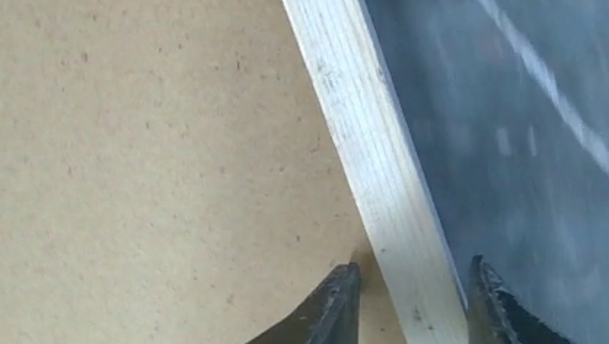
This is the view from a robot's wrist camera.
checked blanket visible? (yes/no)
no
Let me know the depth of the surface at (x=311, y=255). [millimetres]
165
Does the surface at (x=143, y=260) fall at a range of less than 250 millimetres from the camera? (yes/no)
yes
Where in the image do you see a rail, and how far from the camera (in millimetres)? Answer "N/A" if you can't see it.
(x=341, y=73), 147 millimetres
